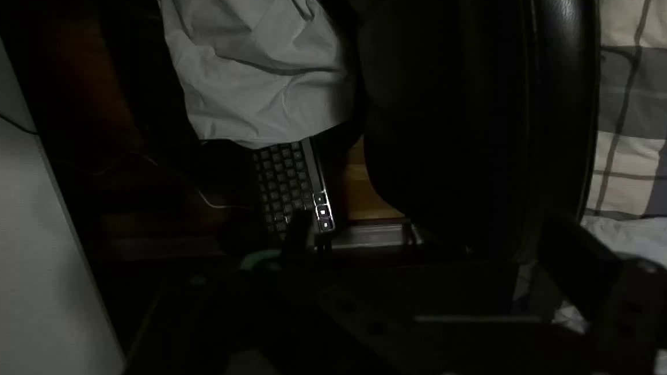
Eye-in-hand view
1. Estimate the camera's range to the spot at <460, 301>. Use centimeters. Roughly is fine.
87 cm
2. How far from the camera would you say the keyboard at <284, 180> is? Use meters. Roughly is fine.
0.77 m
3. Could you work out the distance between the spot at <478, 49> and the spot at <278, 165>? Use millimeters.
472 mm
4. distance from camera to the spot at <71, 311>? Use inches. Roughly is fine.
31 in
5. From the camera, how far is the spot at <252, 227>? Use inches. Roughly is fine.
31 in
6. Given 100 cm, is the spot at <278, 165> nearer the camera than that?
yes
